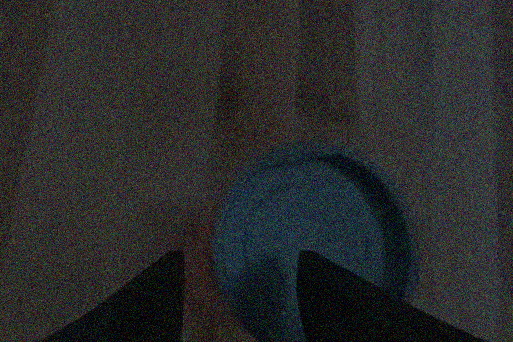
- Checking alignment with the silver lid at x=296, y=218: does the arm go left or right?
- Right
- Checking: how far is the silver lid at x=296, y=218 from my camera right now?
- 13.7 cm
